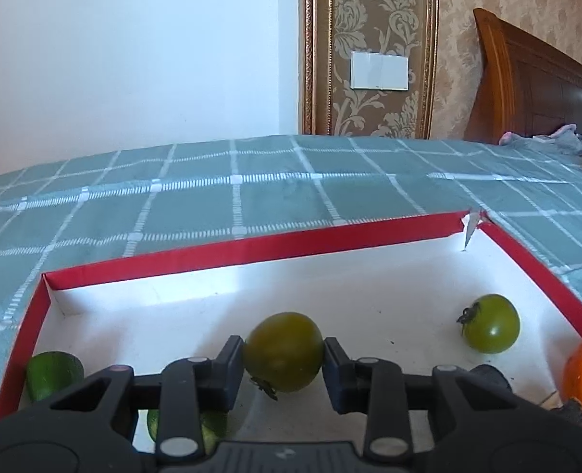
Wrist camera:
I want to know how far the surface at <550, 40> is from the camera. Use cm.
108.3cm

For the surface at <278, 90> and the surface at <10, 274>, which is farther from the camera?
The surface at <278, 90>

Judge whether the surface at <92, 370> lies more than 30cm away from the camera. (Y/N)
N

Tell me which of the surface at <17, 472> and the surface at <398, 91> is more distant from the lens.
The surface at <398, 91>

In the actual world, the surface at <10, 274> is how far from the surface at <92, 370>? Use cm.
15.6cm

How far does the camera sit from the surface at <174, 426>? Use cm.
6.4cm

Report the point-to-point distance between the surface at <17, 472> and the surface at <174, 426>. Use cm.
3.5cm

